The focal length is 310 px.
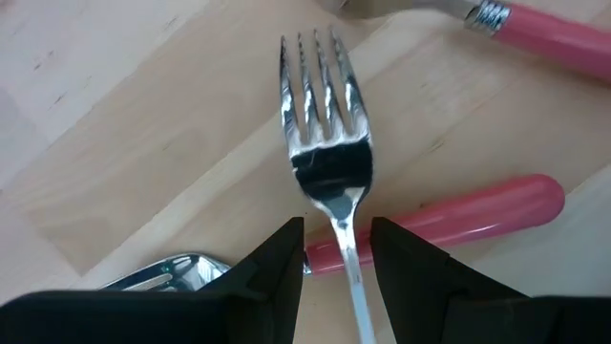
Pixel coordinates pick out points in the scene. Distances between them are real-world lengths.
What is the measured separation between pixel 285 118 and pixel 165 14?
0.209 feet

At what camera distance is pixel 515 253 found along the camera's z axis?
12.1 cm

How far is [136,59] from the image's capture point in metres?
0.117

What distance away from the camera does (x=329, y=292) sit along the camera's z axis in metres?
0.125

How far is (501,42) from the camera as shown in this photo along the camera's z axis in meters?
0.112

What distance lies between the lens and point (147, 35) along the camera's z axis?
116 mm

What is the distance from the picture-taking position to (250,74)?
0.116 meters

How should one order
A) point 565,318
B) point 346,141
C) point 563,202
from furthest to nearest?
point 563,202, point 346,141, point 565,318

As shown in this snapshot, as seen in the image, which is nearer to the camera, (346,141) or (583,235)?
(346,141)

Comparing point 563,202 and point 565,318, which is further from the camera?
point 563,202

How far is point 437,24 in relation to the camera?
112mm

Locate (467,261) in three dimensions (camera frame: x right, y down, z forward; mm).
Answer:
(63, 34, 122)

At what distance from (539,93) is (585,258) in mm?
67

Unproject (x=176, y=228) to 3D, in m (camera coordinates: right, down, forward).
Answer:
(-0.053, 0.021, 0.124)

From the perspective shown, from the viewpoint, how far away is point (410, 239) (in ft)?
0.280

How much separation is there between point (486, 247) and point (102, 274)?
0.156m
